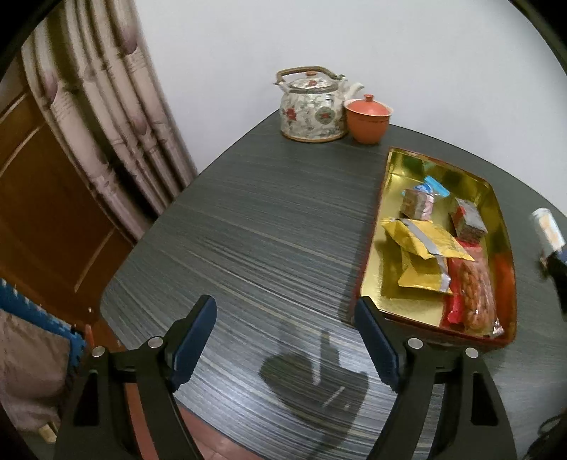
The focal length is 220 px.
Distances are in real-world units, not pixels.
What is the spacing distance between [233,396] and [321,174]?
30.5 cm

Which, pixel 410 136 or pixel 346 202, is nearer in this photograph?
pixel 346 202

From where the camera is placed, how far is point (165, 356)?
63mm

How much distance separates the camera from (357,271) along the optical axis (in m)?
0.217

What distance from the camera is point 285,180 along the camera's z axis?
1.025 feet

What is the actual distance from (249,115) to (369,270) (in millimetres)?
574

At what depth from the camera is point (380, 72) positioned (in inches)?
12.69

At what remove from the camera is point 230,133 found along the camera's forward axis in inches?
26.11

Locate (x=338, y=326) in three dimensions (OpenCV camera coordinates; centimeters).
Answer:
(5.1, 8.0, 18.7)

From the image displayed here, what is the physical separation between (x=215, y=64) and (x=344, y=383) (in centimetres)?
74.1

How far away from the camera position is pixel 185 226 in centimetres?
28.3

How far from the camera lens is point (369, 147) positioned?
0.350 metres

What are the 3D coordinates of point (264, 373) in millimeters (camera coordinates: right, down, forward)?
(-17, 119, 168)

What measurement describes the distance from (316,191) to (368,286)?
14.7 centimetres

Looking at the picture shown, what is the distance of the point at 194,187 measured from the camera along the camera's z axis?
0.335 m

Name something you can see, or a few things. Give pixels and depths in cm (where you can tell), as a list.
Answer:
- curtain [106,105]
- wooden door [42,197]
- orange lidded cup [368,118]: 29.8 cm
- gold tray [389,176]
- flowered teapot [312,105]: 31.7 cm
- red peanut bag [473,293]

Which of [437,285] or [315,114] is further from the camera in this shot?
[315,114]

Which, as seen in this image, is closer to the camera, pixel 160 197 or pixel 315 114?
pixel 315 114
